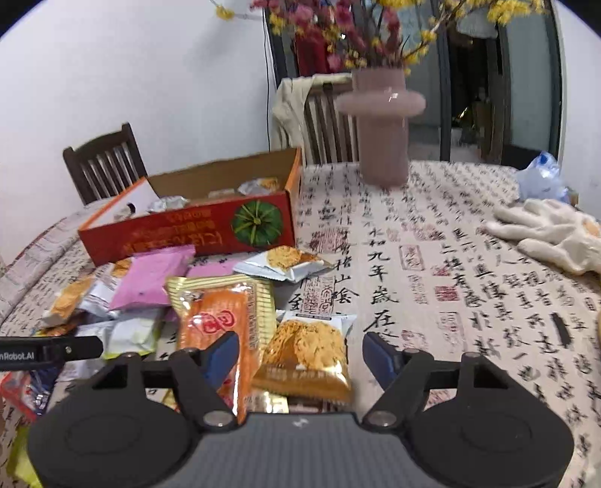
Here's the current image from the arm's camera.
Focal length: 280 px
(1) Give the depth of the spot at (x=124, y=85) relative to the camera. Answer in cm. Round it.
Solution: roughly 91 cm
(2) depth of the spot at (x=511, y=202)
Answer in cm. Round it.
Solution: roughly 36 cm
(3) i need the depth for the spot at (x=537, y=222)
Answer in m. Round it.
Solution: roughly 0.25 m
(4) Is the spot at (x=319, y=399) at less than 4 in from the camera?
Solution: no
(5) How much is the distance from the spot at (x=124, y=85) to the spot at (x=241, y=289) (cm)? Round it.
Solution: roughly 138 cm
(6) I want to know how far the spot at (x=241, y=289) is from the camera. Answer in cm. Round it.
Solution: roughly 23 cm
